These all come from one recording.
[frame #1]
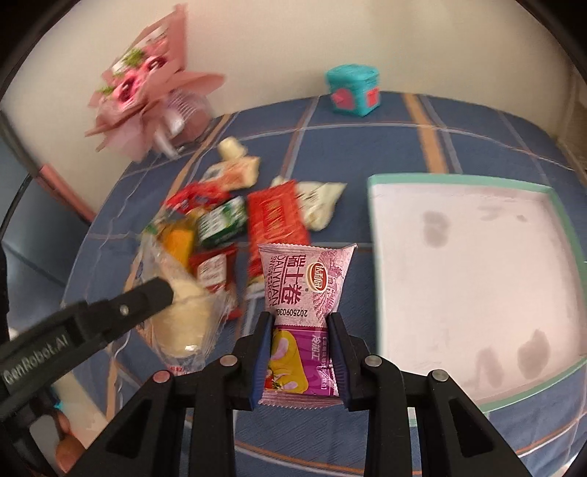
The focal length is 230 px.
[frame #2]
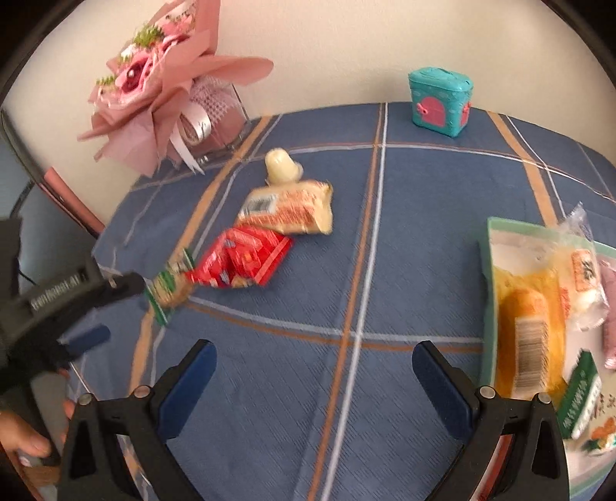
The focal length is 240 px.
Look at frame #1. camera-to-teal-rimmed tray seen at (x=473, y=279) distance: 16.9 cm
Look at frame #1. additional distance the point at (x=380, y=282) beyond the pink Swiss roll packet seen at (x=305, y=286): 4.9 cm
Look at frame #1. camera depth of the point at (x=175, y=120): 31.6 cm
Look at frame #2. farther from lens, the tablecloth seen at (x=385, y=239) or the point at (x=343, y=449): The tablecloth seen at (x=385, y=239)
